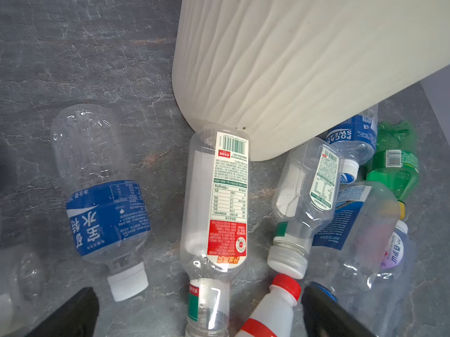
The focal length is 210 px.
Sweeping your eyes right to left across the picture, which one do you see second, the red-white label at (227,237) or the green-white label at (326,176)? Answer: The red-white label.
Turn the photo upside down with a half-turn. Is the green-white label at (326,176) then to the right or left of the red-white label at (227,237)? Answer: Left.
